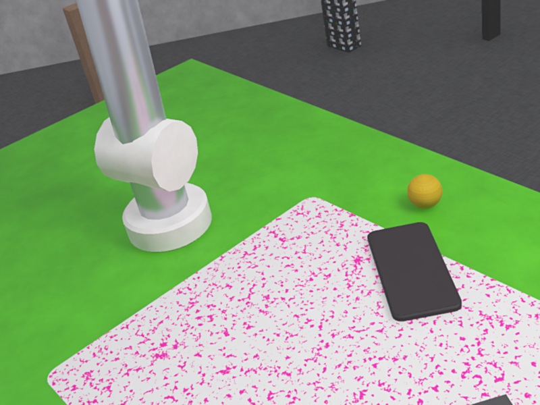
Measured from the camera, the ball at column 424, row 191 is 82.9 centimeters away.
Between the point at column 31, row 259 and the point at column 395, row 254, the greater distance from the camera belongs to the point at column 31, row 259.
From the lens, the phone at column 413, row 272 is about 75.5 centimeters away.
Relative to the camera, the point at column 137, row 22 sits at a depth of 76.2 centimeters.
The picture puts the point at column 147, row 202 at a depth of 86.0 centimeters.
